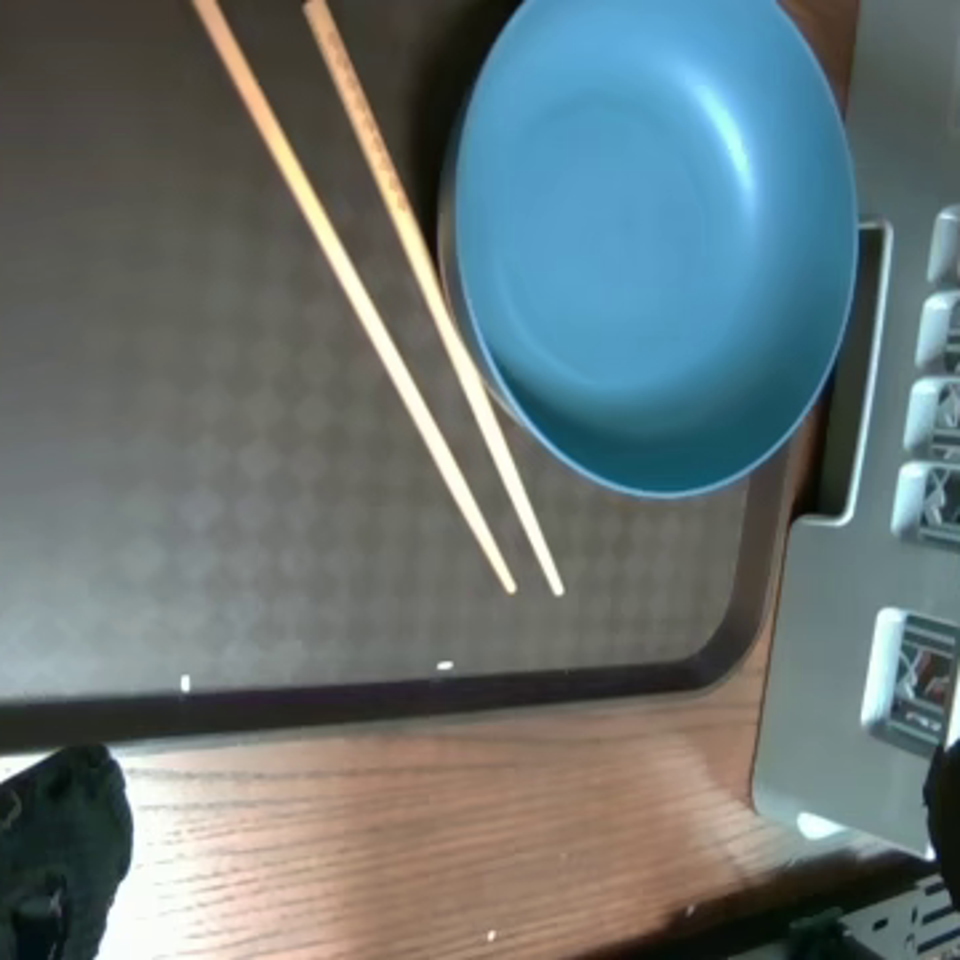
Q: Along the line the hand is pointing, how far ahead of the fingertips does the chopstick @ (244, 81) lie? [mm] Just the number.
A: 237
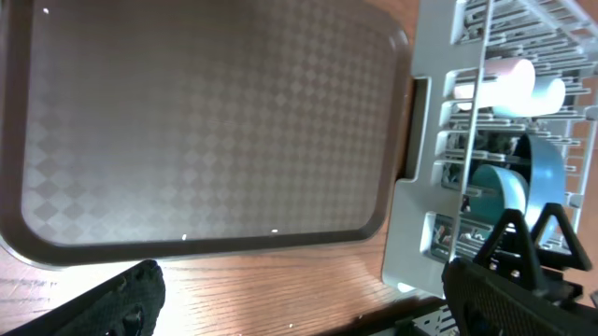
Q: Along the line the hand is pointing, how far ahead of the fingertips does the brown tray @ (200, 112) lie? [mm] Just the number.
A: 211
